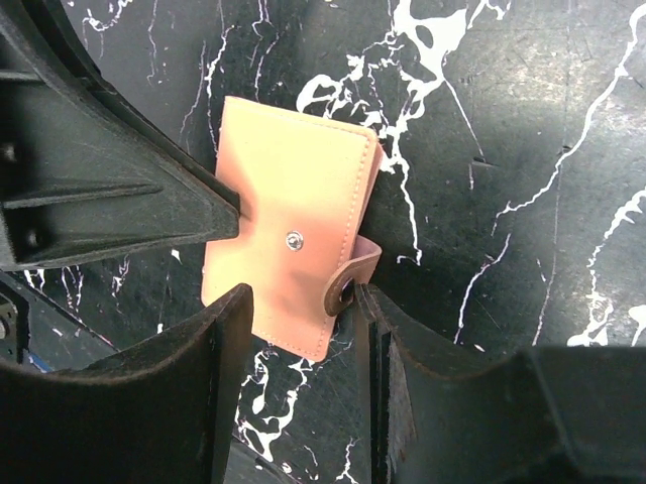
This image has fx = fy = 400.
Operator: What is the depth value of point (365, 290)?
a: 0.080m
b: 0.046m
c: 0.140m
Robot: c
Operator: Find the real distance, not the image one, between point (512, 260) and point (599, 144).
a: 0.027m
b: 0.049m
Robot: b
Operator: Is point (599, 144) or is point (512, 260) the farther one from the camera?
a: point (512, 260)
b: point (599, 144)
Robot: a
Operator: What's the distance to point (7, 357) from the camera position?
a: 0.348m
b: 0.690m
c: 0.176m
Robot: a
